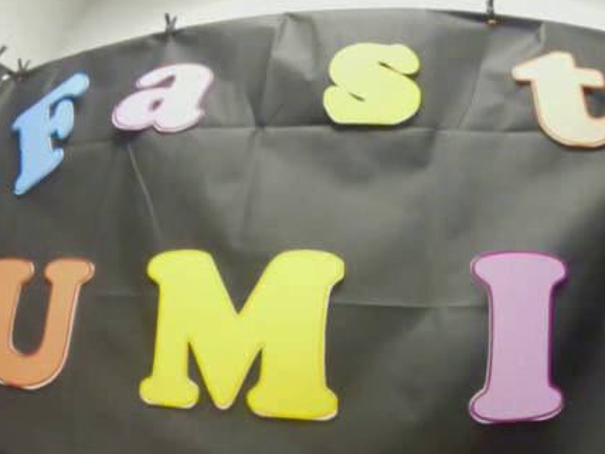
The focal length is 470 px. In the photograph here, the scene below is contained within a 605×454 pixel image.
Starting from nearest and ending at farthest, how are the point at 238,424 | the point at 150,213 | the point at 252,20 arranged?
the point at 238,424, the point at 150,213, the point at 252,20

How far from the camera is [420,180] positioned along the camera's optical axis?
88.9 centimetres

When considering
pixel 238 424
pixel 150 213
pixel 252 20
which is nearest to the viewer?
pixel 238 424

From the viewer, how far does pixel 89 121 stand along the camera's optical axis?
107.8 cm

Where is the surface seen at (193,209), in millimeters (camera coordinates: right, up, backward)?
(-220, 47, -909)

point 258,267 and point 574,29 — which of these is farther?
point 574,29

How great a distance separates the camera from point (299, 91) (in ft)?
3.323

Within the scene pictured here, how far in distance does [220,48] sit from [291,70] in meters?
0.236

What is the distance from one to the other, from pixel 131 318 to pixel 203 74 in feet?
2.210

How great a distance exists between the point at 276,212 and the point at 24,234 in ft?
2.062

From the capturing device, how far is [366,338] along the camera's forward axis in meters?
0.757

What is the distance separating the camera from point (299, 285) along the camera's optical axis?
81.7cm

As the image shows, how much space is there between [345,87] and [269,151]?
0.258 meters

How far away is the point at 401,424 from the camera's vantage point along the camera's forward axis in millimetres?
679

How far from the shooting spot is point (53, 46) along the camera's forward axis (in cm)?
133.2

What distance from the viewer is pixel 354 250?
833 mm

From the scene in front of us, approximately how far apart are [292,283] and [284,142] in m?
0.351

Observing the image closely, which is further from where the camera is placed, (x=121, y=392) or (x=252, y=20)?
(x=252, y=20)

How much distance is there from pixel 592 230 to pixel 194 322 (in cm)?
78.5

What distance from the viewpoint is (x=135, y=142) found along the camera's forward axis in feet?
3.327

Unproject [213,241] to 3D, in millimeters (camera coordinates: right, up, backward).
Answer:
(-172, -28, -872)

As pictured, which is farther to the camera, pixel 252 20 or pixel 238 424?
pixel 252 20

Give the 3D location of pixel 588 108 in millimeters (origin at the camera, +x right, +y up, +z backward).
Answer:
(655, 369, -912)
